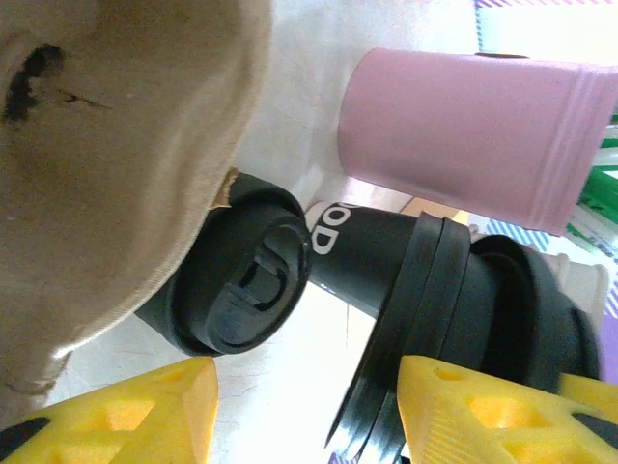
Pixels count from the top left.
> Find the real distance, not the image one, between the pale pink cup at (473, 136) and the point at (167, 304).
0.20 m
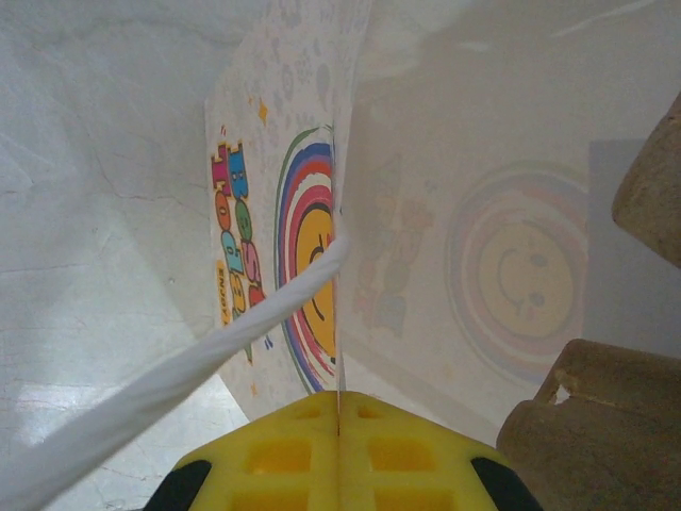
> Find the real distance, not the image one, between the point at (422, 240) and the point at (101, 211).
0.22 m
